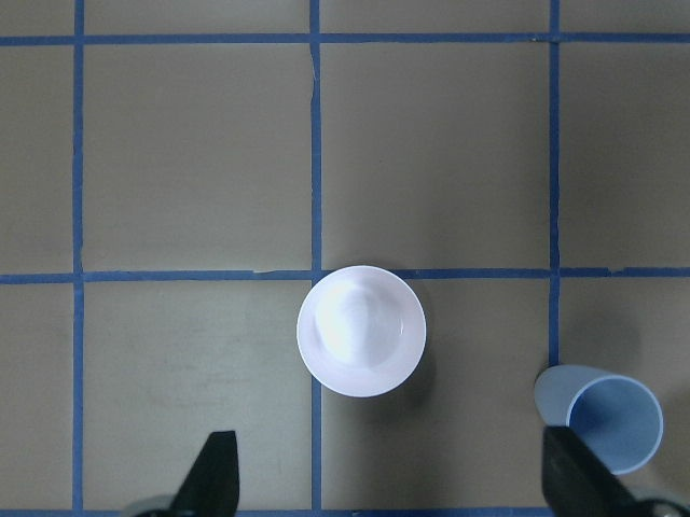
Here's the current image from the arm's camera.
In camera coordinates, the spot at (277,195) has a depth of 507 mm.
The Euclidean distance from the spot at (226,84) to the spot at (277,195) measures 124 mm.
Judging by eye, the spot at (239,45) is 508 mm from the camera.
In this image, the depth of the spot at (432,253) is roughly 507 mm.
Measured from the camera, the spot at (226,84) is 508 mm away.
The distance between the lens and the spot at (125,399) is 504 mm.
The spot at (41,282) lies at a distance from the spot at (432,253) of about 397 mm.
From where the picture was taken, the spot at (41,282) is about 505 mm away.
